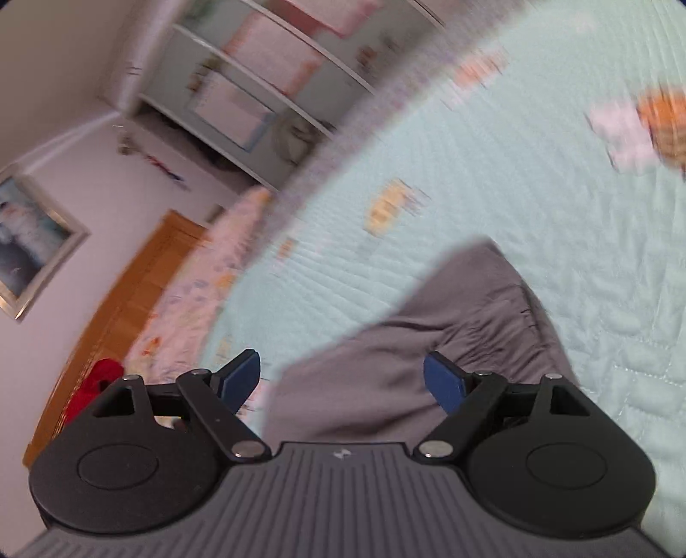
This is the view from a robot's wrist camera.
Q1. Can you tell how far pixel <99, 99> is from the camera? In centimetres, please. Roughly is fine. Return JSON.
A1. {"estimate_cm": 185}

Q2. How far back from the lens is pixel <92, 227>? In centimetres, please. Roughly is fine. Return JSON.
A2. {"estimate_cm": 156}

Q3. How far would I have to move to get from pixel <99, 99> to pixel <92, 227> in a straight line? In centimetres, please. Roughly is fine. Return JSON.
A3. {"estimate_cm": 137}

Q4. Which of these two is further from the camera: pixel <356, 76>, pixel <514, 194>? Return JSON.
A4. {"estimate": "pixel <356, 76>"}

Q5. What depth would a depth sensor at the camera report for pixel <492, 64>? In centimetres, please. Roughly is fine. Return JSON.
A5. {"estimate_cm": 48}

Q6. How much distance separates the camera from pixel <436, 147>? In centimetres, please. Roughly is fine. Return JSON.
A6. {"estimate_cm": 50}

